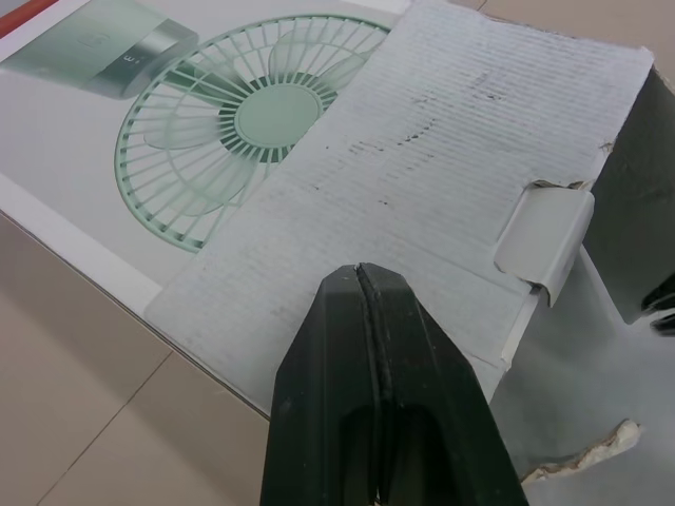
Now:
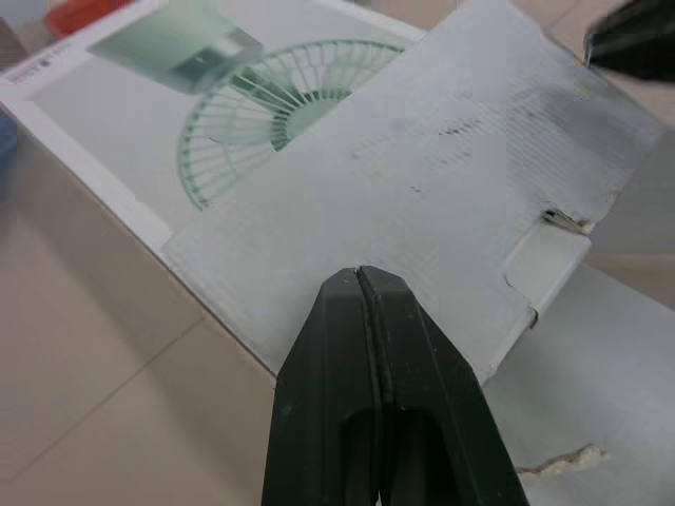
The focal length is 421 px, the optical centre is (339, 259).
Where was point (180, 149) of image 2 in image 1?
[117, 161]
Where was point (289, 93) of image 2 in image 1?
[234, 83]
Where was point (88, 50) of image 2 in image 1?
out of view
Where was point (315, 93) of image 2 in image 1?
[263, 79]
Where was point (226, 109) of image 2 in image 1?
[164, 109]
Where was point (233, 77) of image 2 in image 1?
[169, 73]
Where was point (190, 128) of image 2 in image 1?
[126, 136]
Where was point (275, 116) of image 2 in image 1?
[221, 110]
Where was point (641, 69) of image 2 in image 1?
moved
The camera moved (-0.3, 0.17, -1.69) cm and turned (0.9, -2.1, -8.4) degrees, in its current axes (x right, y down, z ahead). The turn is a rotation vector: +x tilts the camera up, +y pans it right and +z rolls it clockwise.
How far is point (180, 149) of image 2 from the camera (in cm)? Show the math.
Same point in image 1: (117, 161)
Lens distortion: small
Without the rotation = (117, 161) rotated by (-0.9, 2.1, 8.4) degrees = (153, 140)
Shift in x = 153 - 180 = -27 px
Pixels from centre = 153 - 339 = -186 px
Depth = (focal length * move right - pixels from centre * move ahead) / shift = (421 * (-0.3) - (-186) * (-1.69)) / (-27) = (-126.3 - 314.34) / (-27) = -440.64 / (-27) = 16.3 cm
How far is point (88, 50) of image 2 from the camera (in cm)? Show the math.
Same point in image 1: out of view, so can't triangulate
Estimated depth ~ 19.7 cm
